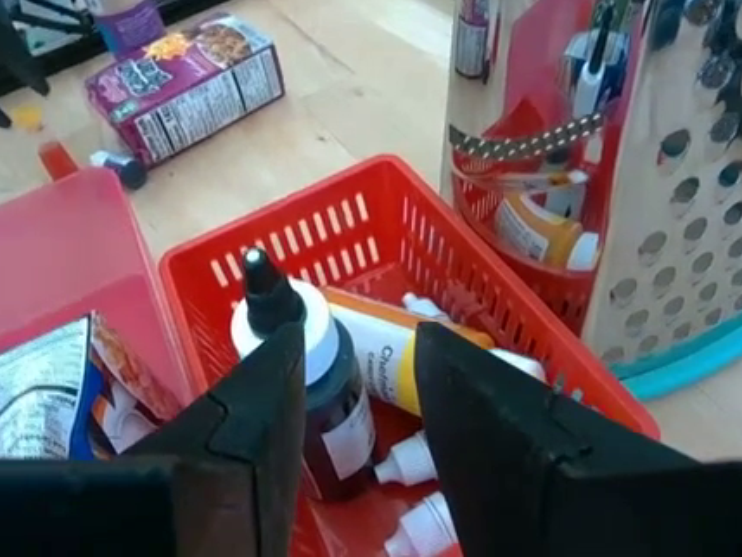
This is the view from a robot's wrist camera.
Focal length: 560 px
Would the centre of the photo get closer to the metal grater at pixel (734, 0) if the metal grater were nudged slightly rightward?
no

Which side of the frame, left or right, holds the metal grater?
right

